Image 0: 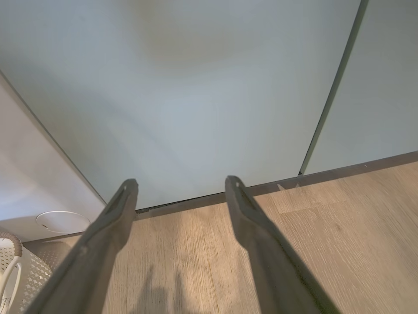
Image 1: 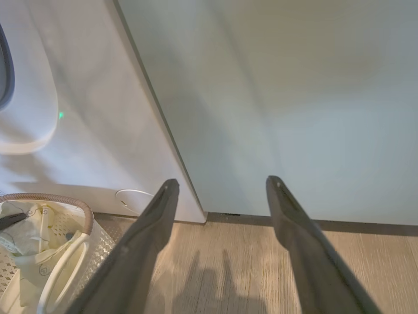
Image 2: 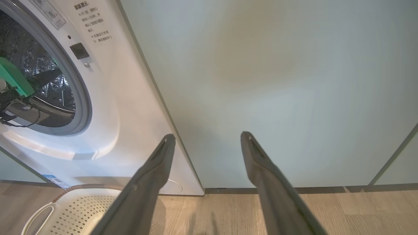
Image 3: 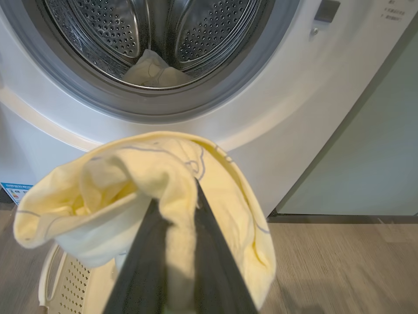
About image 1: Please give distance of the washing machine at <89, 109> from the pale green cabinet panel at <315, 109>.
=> Looks like 24.3 centimeters.
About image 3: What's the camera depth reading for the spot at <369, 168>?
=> I'd estimate 43.8 centimeters.
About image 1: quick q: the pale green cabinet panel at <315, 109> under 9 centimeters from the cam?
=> no
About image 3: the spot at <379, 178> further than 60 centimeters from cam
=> no
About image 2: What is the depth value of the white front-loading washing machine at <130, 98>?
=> Somewhere near 26.8 centimeters.
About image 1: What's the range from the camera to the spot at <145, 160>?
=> Its depth is about 30.5 centimeters.
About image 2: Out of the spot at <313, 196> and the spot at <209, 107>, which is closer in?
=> The nearer one is the spot at <209, 107>.
